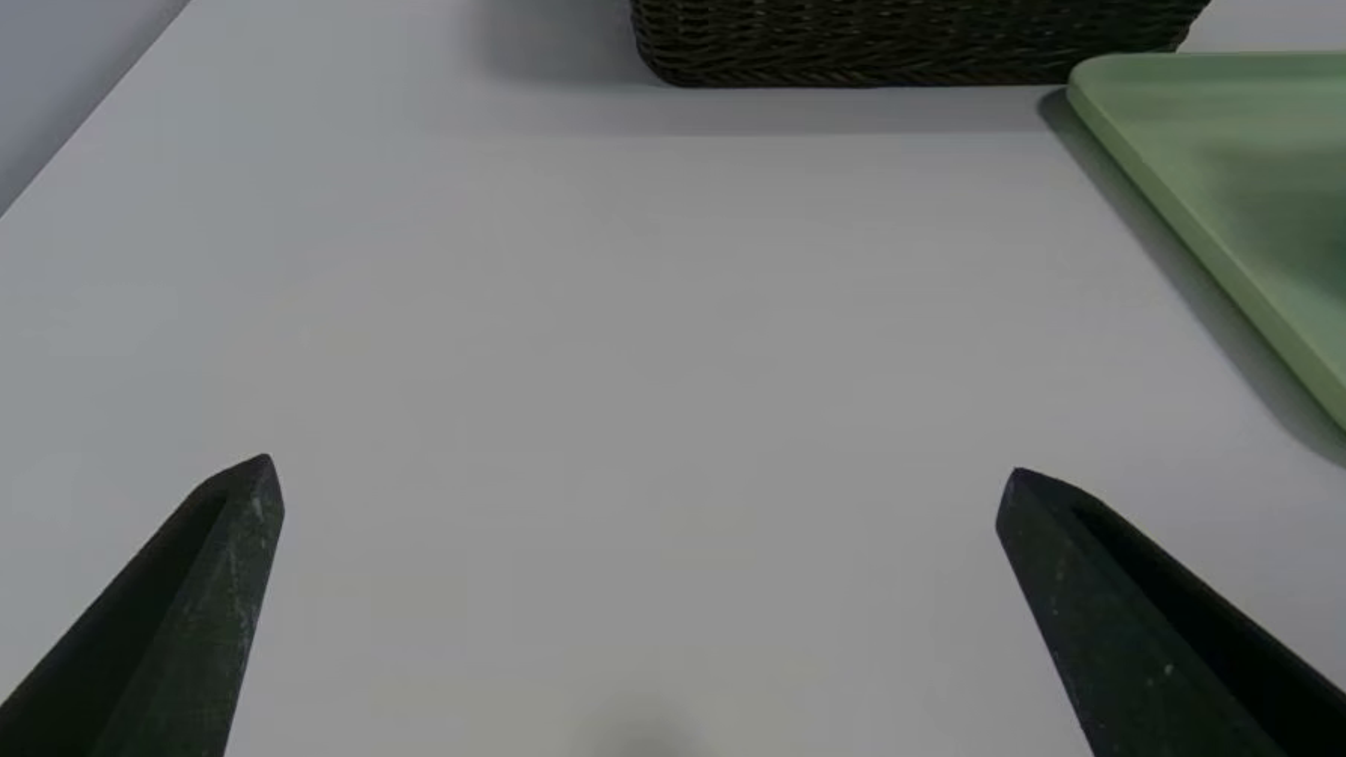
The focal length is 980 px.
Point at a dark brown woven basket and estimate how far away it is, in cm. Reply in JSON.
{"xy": [740, 27], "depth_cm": 40.8}
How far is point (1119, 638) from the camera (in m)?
0.096
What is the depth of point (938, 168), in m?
0.378
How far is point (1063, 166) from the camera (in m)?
0.377
